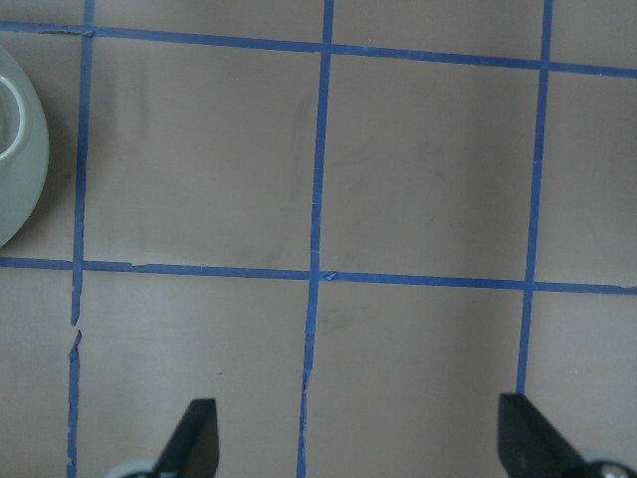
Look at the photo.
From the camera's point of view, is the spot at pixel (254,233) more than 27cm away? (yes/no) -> Yes
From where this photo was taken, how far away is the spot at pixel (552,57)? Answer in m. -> About 0.491m
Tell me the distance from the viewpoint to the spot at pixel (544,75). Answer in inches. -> About 19.4in
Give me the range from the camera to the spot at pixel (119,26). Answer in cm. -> About 46.2cm
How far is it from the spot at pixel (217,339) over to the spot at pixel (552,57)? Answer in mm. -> About 466mm
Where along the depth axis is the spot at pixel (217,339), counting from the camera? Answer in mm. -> About 488mm
